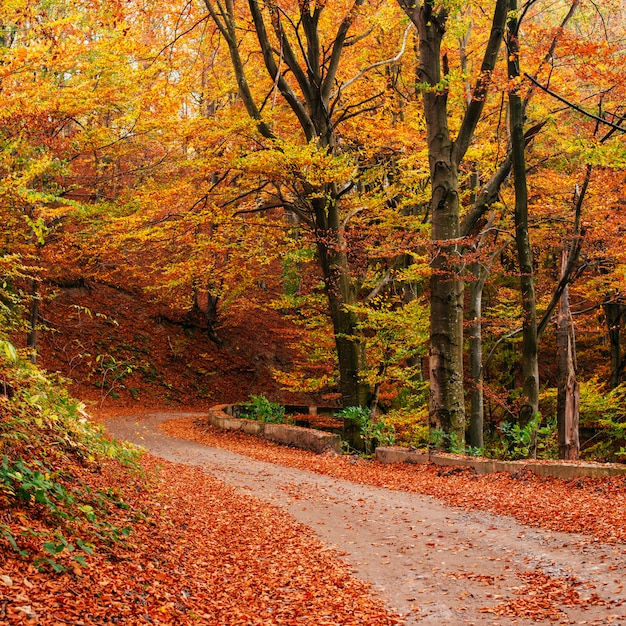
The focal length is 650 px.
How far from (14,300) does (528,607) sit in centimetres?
1012

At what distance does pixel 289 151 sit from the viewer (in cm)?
1235

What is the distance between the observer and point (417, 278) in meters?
13.8

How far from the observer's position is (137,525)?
533 cm

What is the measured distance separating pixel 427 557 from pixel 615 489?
3.28 metres

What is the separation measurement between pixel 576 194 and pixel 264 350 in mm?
16828

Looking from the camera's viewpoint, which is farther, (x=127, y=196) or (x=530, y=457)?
(x=127, y=196)

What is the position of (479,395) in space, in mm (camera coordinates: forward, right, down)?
(16391, 4172, 2067)

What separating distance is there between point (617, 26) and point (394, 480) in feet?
68.0

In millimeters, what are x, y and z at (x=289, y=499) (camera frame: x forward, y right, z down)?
(8711, -313, 2484)

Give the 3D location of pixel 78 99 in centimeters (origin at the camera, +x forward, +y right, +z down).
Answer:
(1263, -453, -412)

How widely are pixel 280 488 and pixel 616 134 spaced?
33.8 ft

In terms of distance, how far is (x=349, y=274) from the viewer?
15.4 meters

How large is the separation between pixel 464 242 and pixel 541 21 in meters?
14.6

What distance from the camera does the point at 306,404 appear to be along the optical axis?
26.1m

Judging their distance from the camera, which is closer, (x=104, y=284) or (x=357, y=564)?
(x=357, y=564)

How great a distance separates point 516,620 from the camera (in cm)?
432

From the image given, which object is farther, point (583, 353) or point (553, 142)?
point (583, 353)

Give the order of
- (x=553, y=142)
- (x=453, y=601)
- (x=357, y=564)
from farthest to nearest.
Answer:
(x=553, y=142) → (x=357, y=564) → (x=453, y=601)

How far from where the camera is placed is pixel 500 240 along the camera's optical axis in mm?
20703

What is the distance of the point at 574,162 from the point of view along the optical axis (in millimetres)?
14469

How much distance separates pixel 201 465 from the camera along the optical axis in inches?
451

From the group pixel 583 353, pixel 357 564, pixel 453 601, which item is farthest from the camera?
pixel 583 353
